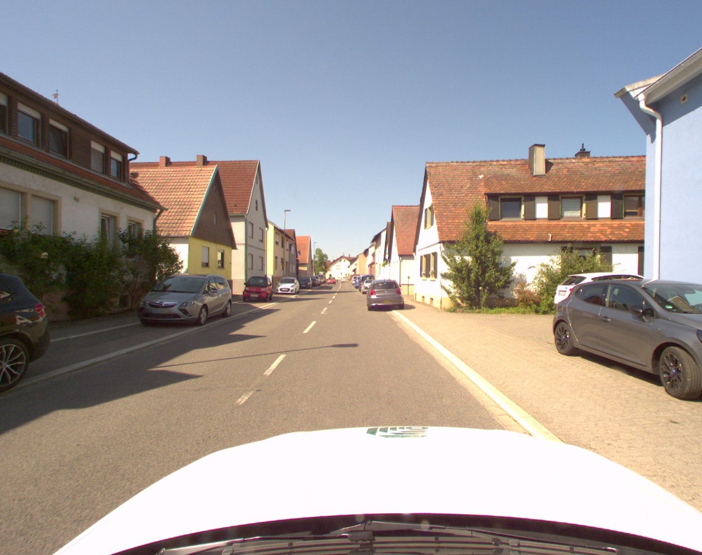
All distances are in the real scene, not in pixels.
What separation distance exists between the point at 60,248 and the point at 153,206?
5895 millimetres

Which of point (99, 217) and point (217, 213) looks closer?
point (99, 217)

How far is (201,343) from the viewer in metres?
9.33

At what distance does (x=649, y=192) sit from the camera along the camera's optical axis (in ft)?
27.4

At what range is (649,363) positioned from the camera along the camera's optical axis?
4590 mm

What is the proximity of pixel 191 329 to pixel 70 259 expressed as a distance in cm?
435

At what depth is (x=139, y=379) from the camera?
612 cm

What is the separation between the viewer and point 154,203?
1758cm

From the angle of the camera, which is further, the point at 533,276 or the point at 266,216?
the point at 266,216

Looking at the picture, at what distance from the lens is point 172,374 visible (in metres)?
6.28

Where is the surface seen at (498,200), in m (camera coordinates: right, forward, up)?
(7.05, 17.33, 3.61)

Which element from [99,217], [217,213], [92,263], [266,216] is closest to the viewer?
[92,263]

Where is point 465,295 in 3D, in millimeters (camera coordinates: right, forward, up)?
(5176, 16472, -812)

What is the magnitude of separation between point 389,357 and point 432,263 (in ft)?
45.3

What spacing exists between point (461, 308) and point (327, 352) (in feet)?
31.6

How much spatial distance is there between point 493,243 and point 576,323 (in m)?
9.30

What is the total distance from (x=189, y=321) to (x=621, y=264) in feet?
56.1

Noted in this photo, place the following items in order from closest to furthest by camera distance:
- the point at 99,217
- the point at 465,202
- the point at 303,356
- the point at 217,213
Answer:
the point at 303,356
the point at 99,217
the point at 465,202
the point at 217,213

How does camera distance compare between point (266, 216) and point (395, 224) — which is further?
point (266, 216)

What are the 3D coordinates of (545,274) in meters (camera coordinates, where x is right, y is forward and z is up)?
(8.17, 15.01, 0.13)

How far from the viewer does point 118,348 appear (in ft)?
28.4

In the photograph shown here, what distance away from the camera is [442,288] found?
1741cm

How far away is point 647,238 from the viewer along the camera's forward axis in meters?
8.38
